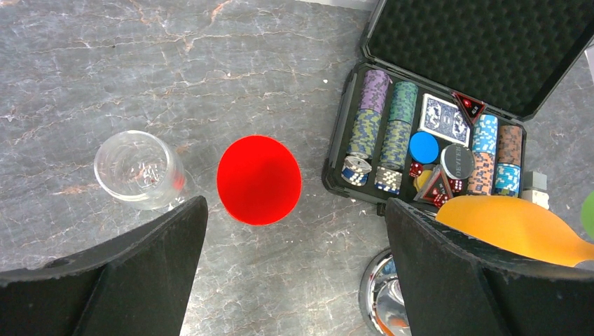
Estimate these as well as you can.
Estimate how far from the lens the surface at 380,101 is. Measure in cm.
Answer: 44.8 cm.
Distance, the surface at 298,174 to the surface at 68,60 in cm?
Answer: 37.9 cm.
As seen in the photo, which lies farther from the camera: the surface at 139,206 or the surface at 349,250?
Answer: The surface at 349,250.
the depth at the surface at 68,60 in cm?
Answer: 41.8 cm.
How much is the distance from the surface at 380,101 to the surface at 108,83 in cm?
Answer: 39.1 cm.
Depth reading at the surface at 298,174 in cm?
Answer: 29.5 cm.
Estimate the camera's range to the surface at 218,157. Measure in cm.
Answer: 44.2 cm.
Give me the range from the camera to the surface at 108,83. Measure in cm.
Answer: 42.4 cm.
